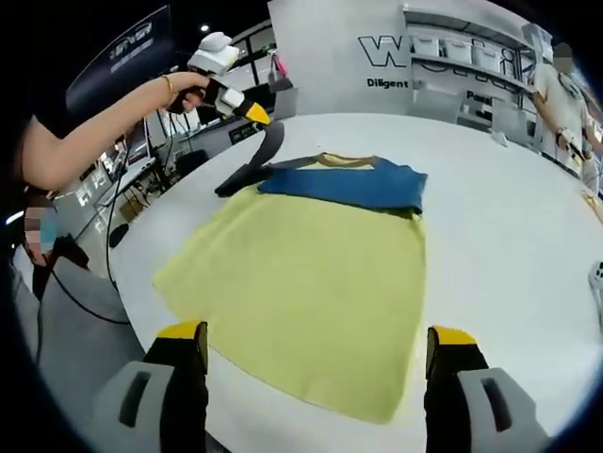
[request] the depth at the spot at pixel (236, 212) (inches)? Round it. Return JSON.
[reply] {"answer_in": 13}
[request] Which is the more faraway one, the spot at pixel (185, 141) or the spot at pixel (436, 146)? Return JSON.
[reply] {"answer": "spot at pixel (185, 141)"}
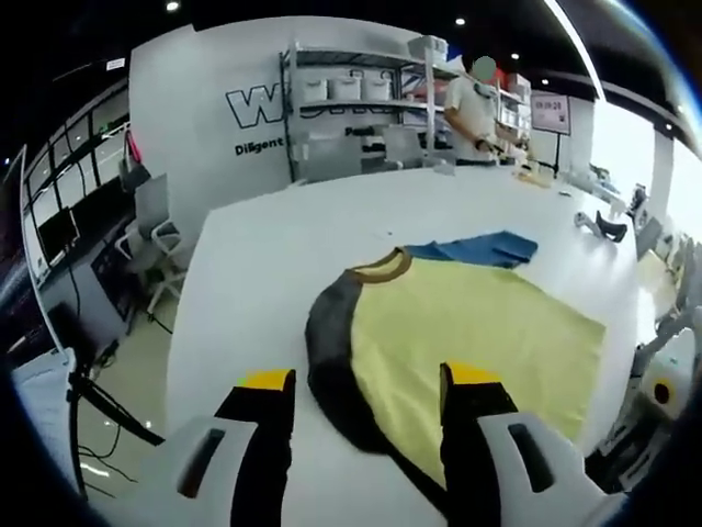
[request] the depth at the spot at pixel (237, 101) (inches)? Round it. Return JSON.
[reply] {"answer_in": 69}
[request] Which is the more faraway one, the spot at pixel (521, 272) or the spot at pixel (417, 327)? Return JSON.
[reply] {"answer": "spot at pixel (521, 272)"}
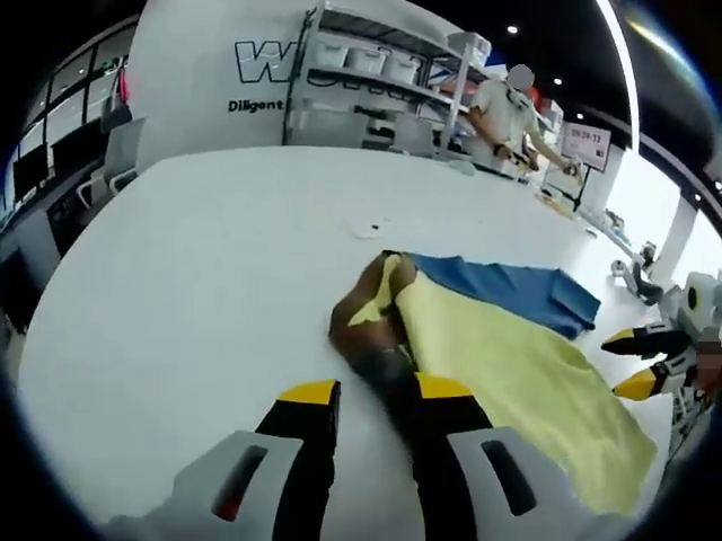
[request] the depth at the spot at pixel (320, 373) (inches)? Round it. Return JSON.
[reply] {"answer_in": 5}
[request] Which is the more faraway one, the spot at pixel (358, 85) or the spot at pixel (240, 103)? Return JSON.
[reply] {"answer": "spot at pixel (358, 85)"}
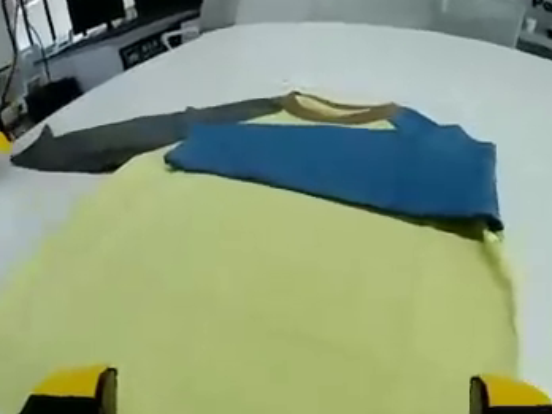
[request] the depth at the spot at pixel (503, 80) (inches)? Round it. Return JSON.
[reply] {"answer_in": 18}
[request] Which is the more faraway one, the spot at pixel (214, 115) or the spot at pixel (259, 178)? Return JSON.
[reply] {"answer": "spot at pixel (214, 115)"}
